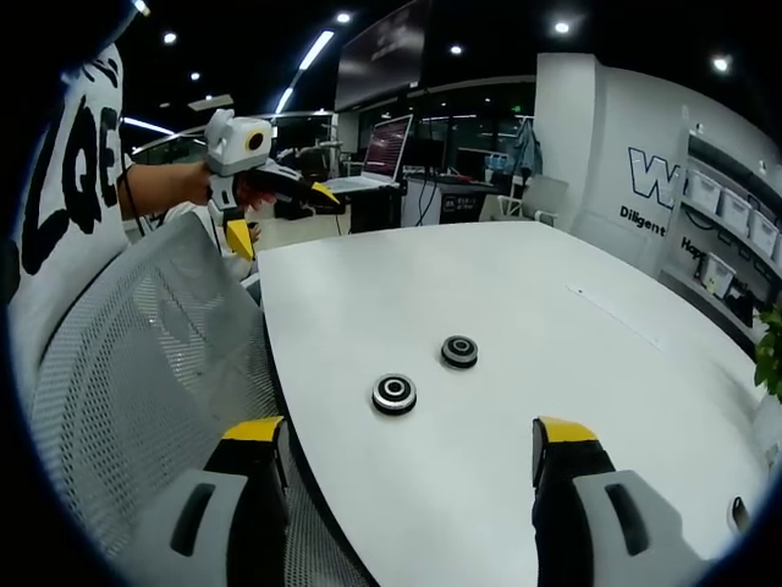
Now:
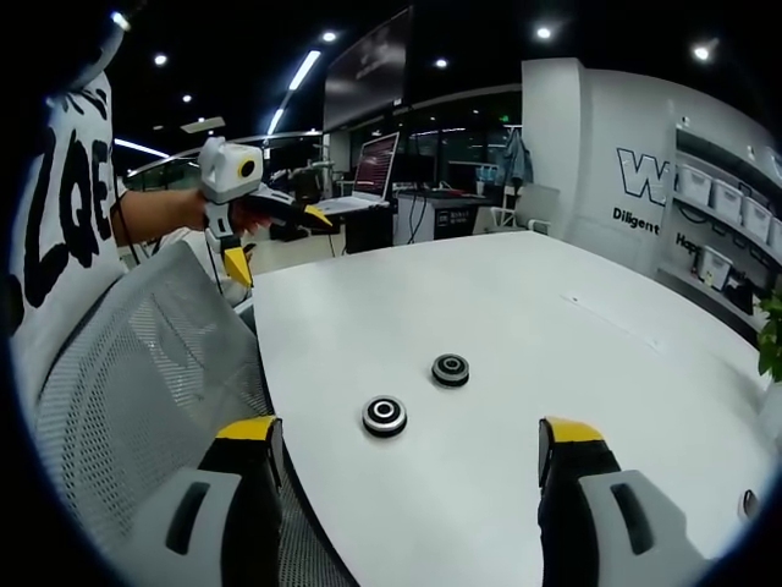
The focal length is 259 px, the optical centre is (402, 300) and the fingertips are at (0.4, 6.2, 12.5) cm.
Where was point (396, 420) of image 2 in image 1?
[406, 398]
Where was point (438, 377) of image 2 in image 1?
[447, 357]
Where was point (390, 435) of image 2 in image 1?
[400, 413]
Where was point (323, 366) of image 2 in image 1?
[331, 343]
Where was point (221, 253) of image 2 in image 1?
[224, 226]
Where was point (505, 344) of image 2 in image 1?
[511, 330]
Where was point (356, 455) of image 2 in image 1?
[364, 434]
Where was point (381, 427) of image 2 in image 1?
[391, 405]
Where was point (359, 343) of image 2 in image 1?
[368, 321]
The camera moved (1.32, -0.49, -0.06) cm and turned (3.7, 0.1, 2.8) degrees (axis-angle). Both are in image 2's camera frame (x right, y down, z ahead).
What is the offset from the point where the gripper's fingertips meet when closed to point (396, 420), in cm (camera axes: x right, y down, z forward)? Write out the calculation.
Match in image 1: (406, 398)
Lens distortion: small
Corrected for the turn = (406, 398) rotated by (-3.7, -0.1, -2.8) degrees = (411, 417)
Shift in x = 411 - 396 = 15 px
Pixels from centre = 411 - 402 = 9 px
Depth = (focal length * move right - pixels from centre * move ahead) / shift = (259 * 1.32 - 9 * (-0.06)) / 15 = (341.88 - (-0.54)) / 15 = 342.42 / 15 = 22.8 cm
Right of the camera: about -0.6 cm
Down from the camera: about 11.4 cm
From the fingertips = (right, down, depth) - fingertips = (-0.6, 11.4, 22.8) - (0.4, 6.2, 12.5) = (-1.0, 5.2, 10.3) cm
Would closing now pinch that exact spot? no
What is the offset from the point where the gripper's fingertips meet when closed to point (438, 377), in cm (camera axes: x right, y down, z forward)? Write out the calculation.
Match in image 1: (447, 357)
Lens distortion: small
Corrected for the turn = (447, 357) rotated by (-3.7, -0.1, -2.8) degrees = (450, 372)
Shift in x = 450 - 438 = 12 px
Pixels from centre = 450 - 402 = 48 px
Depth = (focal length * move right - pixels from centre * move ahead) / shift = (259 * 1.32 - 48 * (-0.06)) / 12 = (341.88 - (-2.88)) / 12 = 344.76 / 12 = 28.7 cm
Right of the camera: about 4.1 cm
Down from the camera: about 8.9 cm
From the fingertips = (right, down, depth) - fingertips = (4.1, 8.9, 28.7) - (0.4, 6.2, 12.5) = (3.7, 2.7, 16.2) cm
Would closing now pinch that exact spot? no
